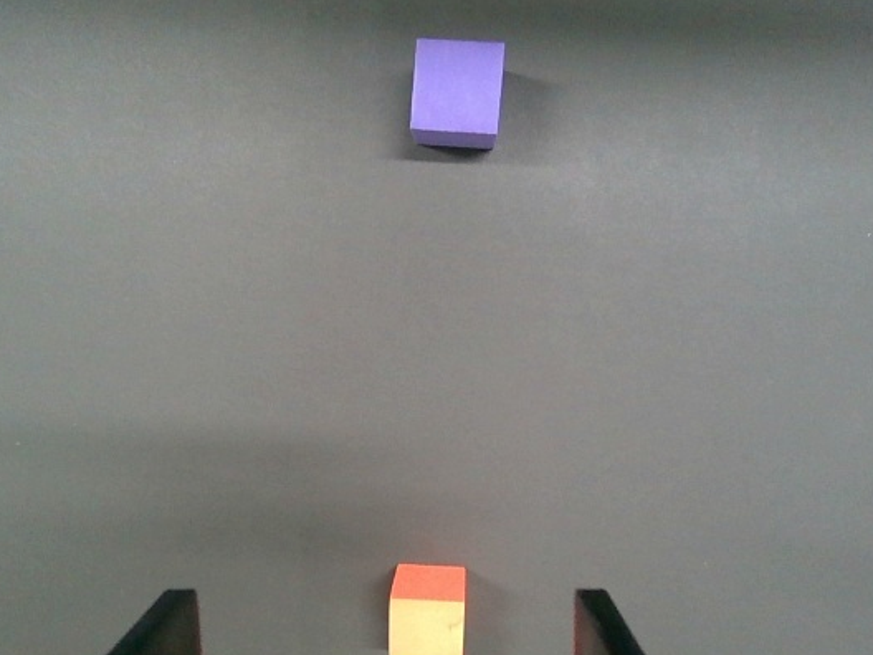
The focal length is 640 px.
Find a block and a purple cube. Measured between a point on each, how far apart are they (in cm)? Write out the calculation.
Block: pixel (429, 594), depth ≈ 51.8 cm
Purple cube: pixel (457, 81), depth ≈ 44.3 cm
Difference across the image ≈ 38.1 cm
Depth difference = 51.8 − 44.3 = 7.5 cm
Straight-line distance = √(difference across the image² + depth difference²) = √(38.1² + 7.5²) = 38.8 cm
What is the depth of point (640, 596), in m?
0.55
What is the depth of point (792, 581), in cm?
54.1
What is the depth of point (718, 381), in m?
0.52
